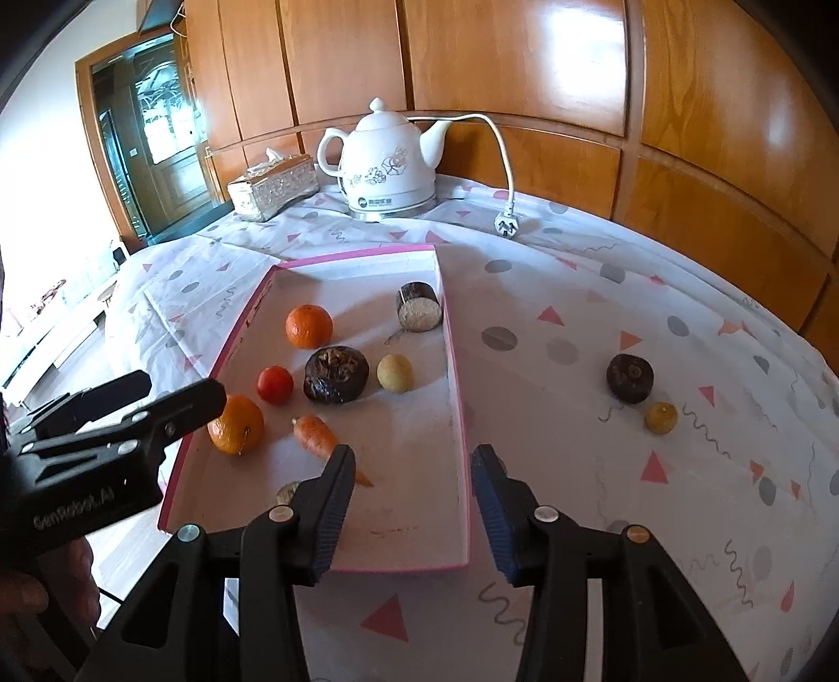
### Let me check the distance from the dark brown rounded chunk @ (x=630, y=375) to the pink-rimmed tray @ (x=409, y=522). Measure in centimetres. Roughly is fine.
19 centimetres

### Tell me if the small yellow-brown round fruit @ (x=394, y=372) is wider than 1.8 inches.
No

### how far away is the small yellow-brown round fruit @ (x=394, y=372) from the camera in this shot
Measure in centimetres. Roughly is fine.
21 centimetres

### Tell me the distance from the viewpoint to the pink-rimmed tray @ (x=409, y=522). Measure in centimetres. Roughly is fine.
16 centimetres

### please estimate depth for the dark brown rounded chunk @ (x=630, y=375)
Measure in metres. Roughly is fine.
0.20 metres

